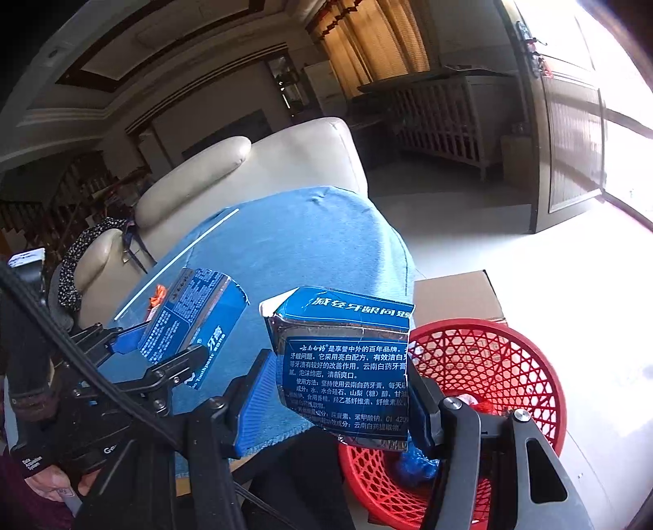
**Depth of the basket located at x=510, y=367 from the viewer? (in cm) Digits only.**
23.4

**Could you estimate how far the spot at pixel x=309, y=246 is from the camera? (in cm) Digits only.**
41.7

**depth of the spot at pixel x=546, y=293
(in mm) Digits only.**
758

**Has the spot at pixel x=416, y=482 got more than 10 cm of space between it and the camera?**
yes

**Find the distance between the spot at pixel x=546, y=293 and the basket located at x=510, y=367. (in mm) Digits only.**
864

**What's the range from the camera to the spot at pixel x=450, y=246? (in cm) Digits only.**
118.8

